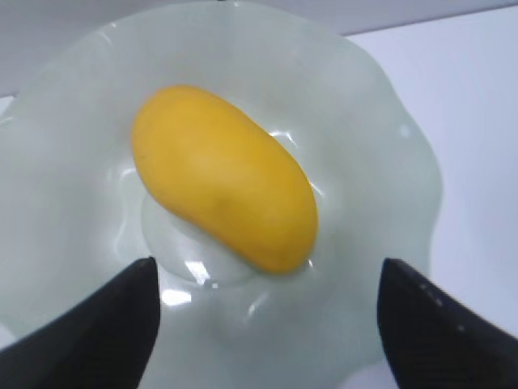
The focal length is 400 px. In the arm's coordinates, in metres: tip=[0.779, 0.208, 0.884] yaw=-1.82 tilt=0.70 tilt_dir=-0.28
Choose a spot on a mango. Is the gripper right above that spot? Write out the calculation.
Mango: pixel (214, 169)
Where the gripper would land: (259, 298)
Error right in the image ≈ -0.022 m
Error up in the image ≈ 0.054 m
Image right, in the arm's axes = (cos(yaw), sin(yaw)) = (cos(-1.82), sin(-1.82)) = (-0.247, -0.969)
Image up, in the arm's axes = (-sin(yaw), cos(yaw)) = (0.969, -0.247)
Move = error right · image right + error up · image up = -0.022 · (-0.247, -0.969) + 0.054 · (0.969, -0.247) = (0.058, 0.008) m
Goal = tip + move = (0.779, 0.208) + (0.058, 0.008) = (0.837, 0.216) m
Length of the move = √(0.058² + 0.008²) = 0.059 m
Lined up (within 0.02 m)? 0.059 ≥ 0.02, so no
